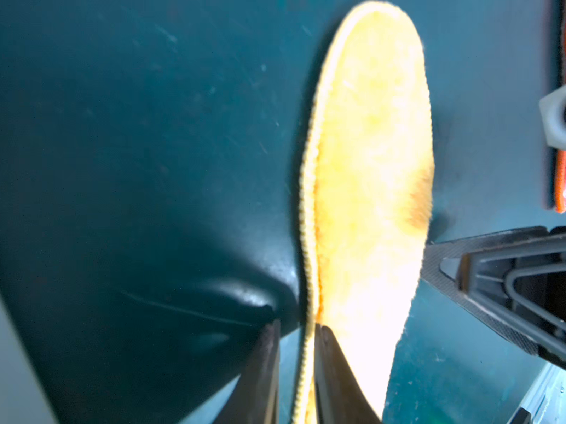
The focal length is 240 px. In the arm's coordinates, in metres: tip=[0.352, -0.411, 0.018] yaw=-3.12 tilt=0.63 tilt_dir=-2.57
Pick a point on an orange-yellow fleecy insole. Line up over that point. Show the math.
Orange-yellow fleecy insole: at (367, 175)
Spot straight below the gripper: (294, 334)
Error right in the image ~ 0.032 m
Error up in the image ~ 0.060 m
Image right, in the arm's axes = (cos(yaw), sin(yaw)) = (cos(-3.12), sin(-3.12)) = (-1.000, -0.022)
Image up, in the arm's axes = (-sin(yaw), cos(yaw)) = (0.022, -1.000)
Move = error right * image right + error up * image up = 0.032 * (-1.000, -0.022) + 0.060 * (0.022, -1.000) = (-0.031, -0.061) m
New position = tip + move = (0.352, -0.411) + (-0.031, -0.061) = (0.321, -0.472) m
Length of the move = sqrt((-0.031)**2 + (-0.061)**2) = 0.068 m
Already lined up (within 0.02 m)? 0.068 >= 0.02, so no
